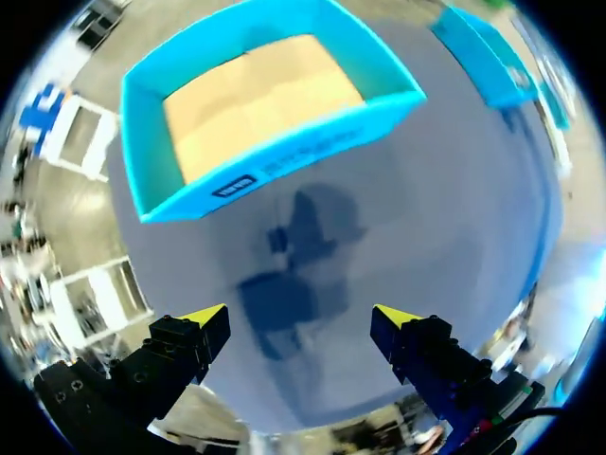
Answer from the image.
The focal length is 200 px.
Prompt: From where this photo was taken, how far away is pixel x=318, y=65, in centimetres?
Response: 28.3

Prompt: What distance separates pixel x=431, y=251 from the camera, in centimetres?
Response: 32.3

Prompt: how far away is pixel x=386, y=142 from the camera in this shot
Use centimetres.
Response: 30.4

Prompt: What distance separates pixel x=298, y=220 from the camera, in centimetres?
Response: 32.0

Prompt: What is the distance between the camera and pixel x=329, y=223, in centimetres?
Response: 32.0

